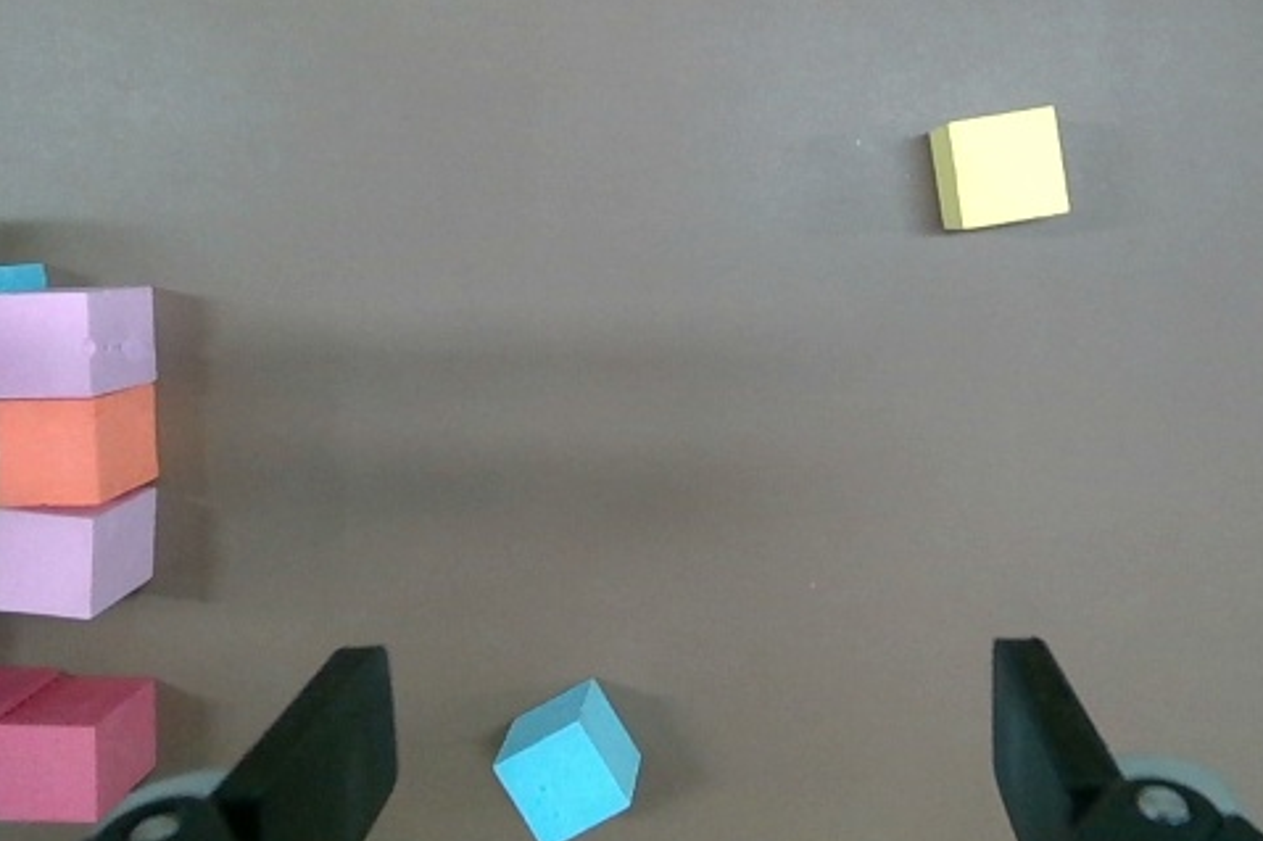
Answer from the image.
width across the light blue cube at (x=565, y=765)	7.6 centimeters
